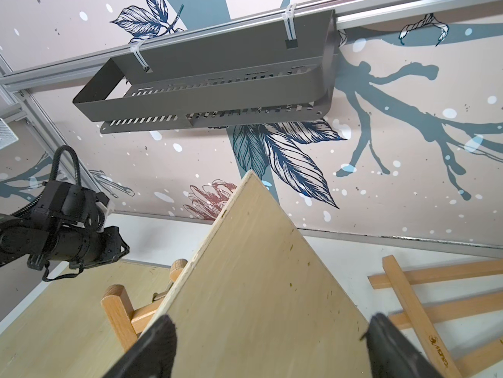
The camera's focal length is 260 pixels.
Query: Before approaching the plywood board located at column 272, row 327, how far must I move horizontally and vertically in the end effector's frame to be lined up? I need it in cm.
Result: left by 0.1, down by 11.6
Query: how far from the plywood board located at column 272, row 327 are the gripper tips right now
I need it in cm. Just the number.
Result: 14.3
